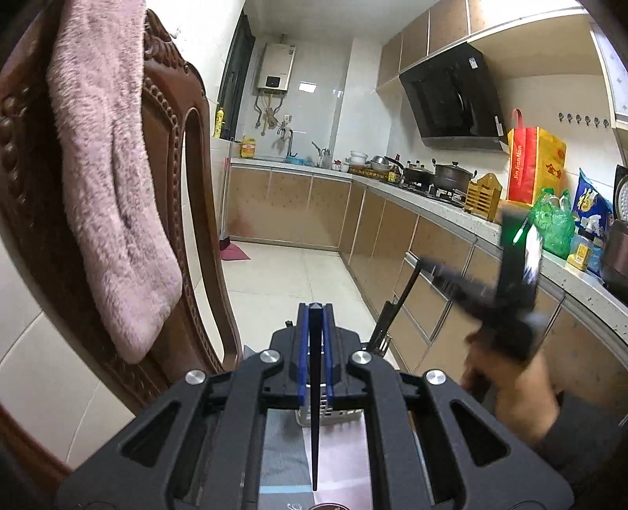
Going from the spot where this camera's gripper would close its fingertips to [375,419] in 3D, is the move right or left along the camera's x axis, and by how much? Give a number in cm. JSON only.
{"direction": "right", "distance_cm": 1.7}

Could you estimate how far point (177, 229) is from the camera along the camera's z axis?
0.241 meters

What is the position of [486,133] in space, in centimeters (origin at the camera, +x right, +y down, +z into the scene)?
(100.4, -67.4, 102.0)

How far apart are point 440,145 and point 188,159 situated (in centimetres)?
189.0

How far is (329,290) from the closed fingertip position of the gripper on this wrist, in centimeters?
163.1

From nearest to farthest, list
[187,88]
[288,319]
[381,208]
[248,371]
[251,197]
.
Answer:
[248,371]
[187,88]
[288,319]
[381,208]
[251,197]

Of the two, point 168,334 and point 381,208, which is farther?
point 381,208

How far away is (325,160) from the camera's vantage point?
2.283 m

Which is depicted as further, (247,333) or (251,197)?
(251,197)

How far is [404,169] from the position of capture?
62.89 inches

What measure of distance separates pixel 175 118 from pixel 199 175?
0.102 meters

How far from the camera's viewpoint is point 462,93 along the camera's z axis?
3.439 ft

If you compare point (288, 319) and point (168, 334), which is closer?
point (168, 334)

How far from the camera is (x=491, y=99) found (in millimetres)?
855

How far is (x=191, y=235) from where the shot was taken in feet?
4.112

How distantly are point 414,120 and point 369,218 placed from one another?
1186 mm

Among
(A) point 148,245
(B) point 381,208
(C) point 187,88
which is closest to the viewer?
(A) point 148,245

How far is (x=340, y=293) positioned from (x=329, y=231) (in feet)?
2.695

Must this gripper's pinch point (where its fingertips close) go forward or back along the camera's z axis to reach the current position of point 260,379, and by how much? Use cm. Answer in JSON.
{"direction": "back", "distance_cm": 6.3}

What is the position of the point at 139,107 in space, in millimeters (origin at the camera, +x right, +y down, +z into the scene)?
(-125, -102, 116)

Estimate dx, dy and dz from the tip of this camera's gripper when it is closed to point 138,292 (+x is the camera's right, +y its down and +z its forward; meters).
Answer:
(-0.119, -0.005, 0.000)

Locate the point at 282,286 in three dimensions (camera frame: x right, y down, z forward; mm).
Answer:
(-220, 267, 1671)

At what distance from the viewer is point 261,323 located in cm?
126.2

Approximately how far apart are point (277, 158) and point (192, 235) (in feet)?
5.093

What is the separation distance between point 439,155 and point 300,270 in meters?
1.486

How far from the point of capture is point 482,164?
1222 mm

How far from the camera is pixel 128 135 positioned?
111mm
